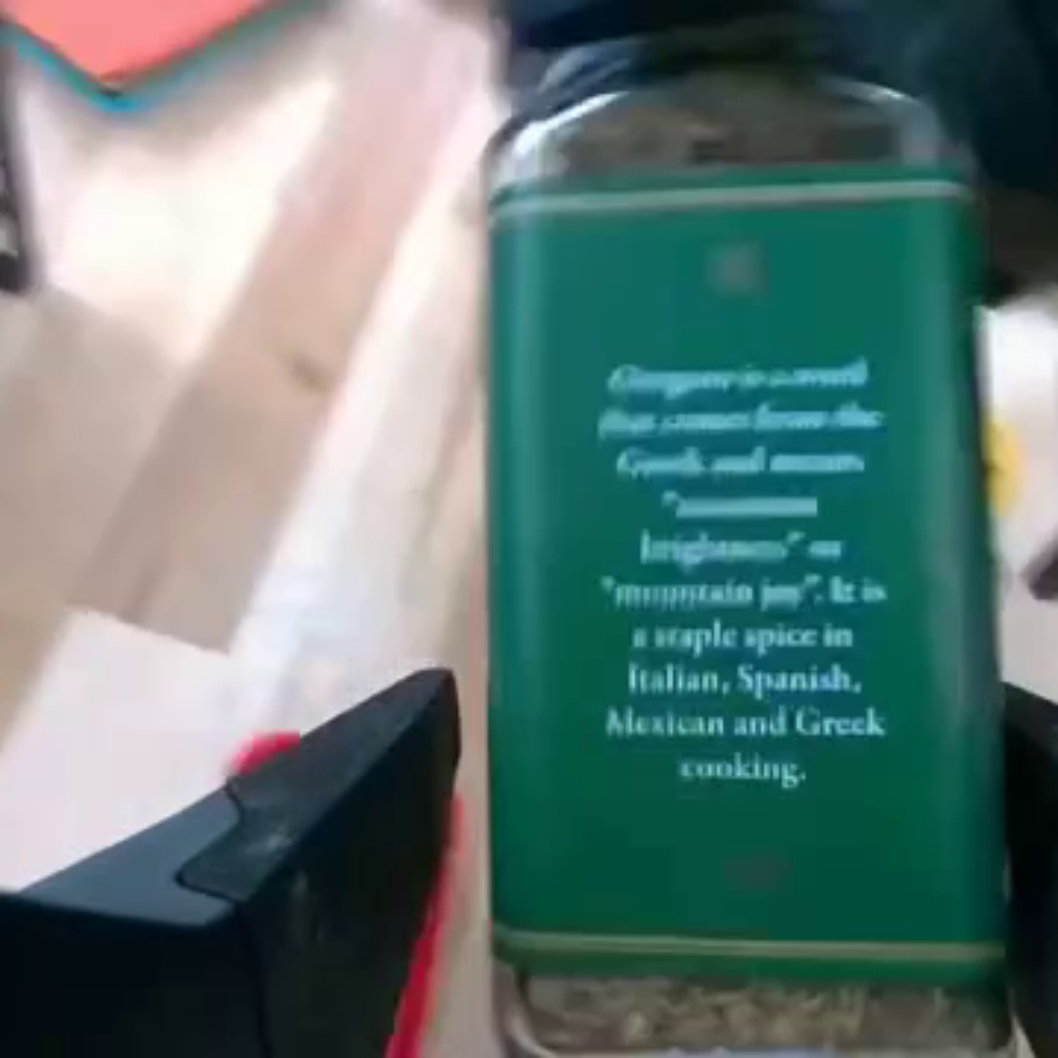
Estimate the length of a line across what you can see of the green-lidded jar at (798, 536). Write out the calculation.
True size: about 4.1 cm
Edges: (492, 546), (988, 531)
Size in the image = sqrt((988 - 492)^2 + (546 - 531)^2) = 496 px
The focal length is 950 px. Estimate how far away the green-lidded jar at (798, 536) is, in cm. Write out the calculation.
Depth = focal length * true size / size in the image = 950 * 4.1 / 496 = 7.9 cm
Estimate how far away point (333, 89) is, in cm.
36.5
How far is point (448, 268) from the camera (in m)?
0.353
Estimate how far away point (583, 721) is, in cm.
7.8
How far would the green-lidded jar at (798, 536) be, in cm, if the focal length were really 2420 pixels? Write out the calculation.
Depth = focal length * true size / size in the image = 2420 * 4.1 / 496 = 20.0 cm
